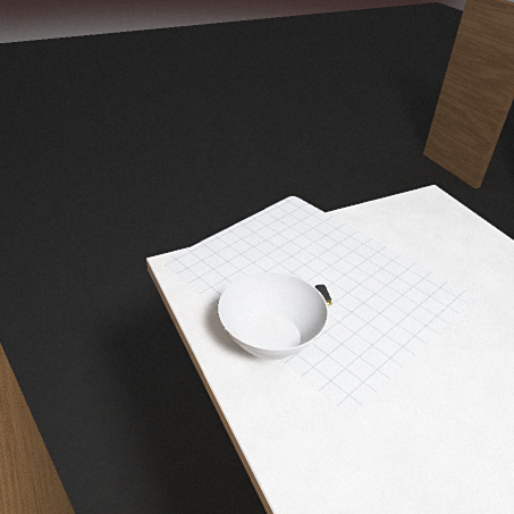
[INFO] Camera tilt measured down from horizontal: 39 deg
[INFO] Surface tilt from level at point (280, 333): 0 deg
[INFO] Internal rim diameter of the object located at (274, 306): 15 cm
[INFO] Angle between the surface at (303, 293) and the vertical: 25 deg
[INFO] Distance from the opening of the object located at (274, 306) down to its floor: 6 cm
